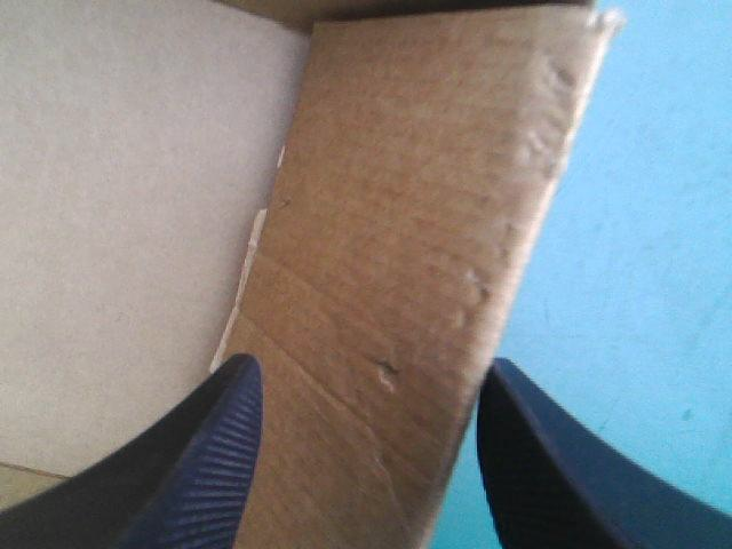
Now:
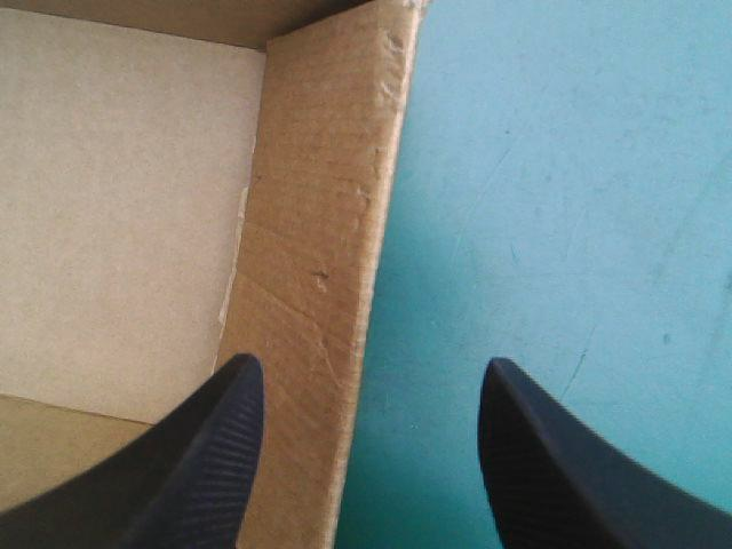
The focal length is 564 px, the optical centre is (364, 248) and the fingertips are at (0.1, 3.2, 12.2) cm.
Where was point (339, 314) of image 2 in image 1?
[415, 431]
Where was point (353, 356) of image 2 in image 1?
[436, 497]
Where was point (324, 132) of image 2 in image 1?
[412, 175]
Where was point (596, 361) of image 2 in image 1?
[614, 435]
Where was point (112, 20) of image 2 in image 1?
out of view
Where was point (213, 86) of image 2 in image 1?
[217, 63]
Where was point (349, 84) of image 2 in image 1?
[467, 119]
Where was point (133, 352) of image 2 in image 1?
[77, 394]
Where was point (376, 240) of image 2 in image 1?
[490, 349]
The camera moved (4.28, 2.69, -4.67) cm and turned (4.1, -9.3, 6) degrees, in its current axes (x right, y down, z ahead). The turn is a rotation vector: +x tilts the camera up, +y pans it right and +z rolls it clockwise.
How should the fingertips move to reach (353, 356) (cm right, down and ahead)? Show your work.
In image 1: (436, 497)
Lens distortion: small
Without the rotation = (436, 497) rotated by (-4.1, 9.3, -6) degrees = (566, 543)
Disparity in x = 566 − 353 = 213 px
Pixels from centre = 566 − 364 = 202 px
Depth = (focal length × move right − pixels from centre × move ahead) / disparity = (564 × 4.28 − 202 × (-4.67)) / 213 = (2413.92 − (-943.34)) / 213 = 3357.26 / 213 = 15.8 cm
Right of the camera = (x − centre x) × depth / focal length = (353 − 364) × 15.8 / 564 = -0.3 cm
Down from the camera = (y − centre y) × depth / focal length = (356 − 248) × 15.8 / 564 = 3.0 cm
From the fingertips = (right, down, depth) − fingertips = (-0.3, 3.0, 15.8) − (0.1, 3.2, 12.2) = (-0.4, -0.2, 3.6) cm
Between the fingers? no
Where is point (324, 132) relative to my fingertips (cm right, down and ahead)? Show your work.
In image 1: (412, 175)
Lens distortion: small
Without the rotation = (412, 175) rotated by (-4.1, 9.3, -6) degrees = (499, 205)
Disparity in x = 499 − 324 = 175 px
Pixels from centre = 499 − 364 = 135 px
Depth = (focal length × move right − pixels from centre × move ahead) / disparity = (564 × 4.28 − 135 × (-4.67)) / 175 = (2413.92 − (-630.45)) / 175 = 3044.37 / 175 = 17.4 cm
Right of the camera = (x − centre x) × depth / focal length = (324 − 364) × 17.4 / 564 = -1.2 cm
Down from the camera = (y − centre y) × depth / focal length = (132 − 248) × 17.4 / 564 = -3.6 cm
From the fingertips = (right, down, depth) − fingertips = (-1.2, -3.6, 17.4) − (0.1, 3.2, 12.2) = (-1.3, -6.8, 5.2) cm
Between the fingers? no
